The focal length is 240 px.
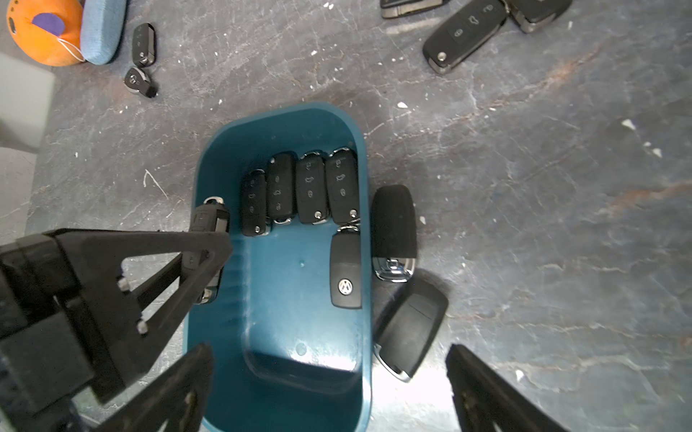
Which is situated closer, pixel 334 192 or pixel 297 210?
pixel 334 192

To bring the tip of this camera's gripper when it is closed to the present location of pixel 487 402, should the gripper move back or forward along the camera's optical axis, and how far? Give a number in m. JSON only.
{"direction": "back", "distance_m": 0.024}

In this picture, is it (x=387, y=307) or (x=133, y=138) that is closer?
(x=387, y=307)

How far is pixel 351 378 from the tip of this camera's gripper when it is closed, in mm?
147

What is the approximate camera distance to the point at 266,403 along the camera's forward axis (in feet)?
0.702

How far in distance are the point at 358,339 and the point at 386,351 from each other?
0.028 m

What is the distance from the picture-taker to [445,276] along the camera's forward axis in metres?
0.205

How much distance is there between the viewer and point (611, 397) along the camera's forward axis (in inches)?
6.36

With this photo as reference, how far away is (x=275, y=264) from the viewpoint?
26.0cm

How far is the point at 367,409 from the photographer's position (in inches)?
5.97

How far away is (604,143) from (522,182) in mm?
56

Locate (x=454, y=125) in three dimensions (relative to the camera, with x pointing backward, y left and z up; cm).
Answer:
(-21.5, -10.8, 7.6)

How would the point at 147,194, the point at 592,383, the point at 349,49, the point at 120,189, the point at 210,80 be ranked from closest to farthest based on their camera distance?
the point at 592,383 < the point at 349,49 < the point at 210,80 < the point at 147,194 < the point at 120,189

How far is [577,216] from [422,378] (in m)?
0.166

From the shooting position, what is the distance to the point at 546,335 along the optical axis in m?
0.177

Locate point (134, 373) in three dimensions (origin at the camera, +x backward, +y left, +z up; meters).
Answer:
(-0.107, 0.087, -0.065)

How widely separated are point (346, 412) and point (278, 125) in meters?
0.230

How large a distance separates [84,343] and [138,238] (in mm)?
42

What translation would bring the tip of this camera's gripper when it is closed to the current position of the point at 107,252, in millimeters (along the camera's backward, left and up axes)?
(-8, 97, 36)

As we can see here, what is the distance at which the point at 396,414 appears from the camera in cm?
20.5

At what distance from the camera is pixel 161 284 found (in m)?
0.168

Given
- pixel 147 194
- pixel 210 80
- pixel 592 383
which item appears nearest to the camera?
pixel 592 383

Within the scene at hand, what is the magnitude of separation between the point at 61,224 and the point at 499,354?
66.4 centimetres

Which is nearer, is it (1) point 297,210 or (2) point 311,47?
(1) point 297,210

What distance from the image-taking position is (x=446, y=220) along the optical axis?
0.209m

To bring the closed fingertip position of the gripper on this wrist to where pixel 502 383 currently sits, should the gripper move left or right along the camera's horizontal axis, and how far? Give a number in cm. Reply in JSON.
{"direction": "right", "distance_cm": 4.8}

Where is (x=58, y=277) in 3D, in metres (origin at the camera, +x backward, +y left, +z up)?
(-0.092, 0.104, -0.022)
